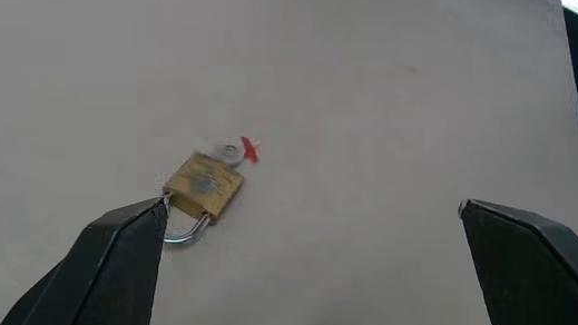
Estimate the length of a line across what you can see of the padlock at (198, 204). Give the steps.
Real size ≈ 2.6 cm
Endpoints: (167, 182), (218, 218)
Size in pixels = √((218 − 167)² + (218 − 182)²) = 62 px
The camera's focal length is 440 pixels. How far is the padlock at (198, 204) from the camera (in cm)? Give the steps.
Distance = focal length × real size / size in pixels = 440 × 2.6 / 62 = 18.5 cm
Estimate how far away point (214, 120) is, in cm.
21.3
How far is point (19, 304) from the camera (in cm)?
6.3
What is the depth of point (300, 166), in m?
0.21
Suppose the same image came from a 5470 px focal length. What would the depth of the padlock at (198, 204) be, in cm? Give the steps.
Distance = focal length × real size / size in pixels = 5470 × 2.6 / 62 = 229.4 cm
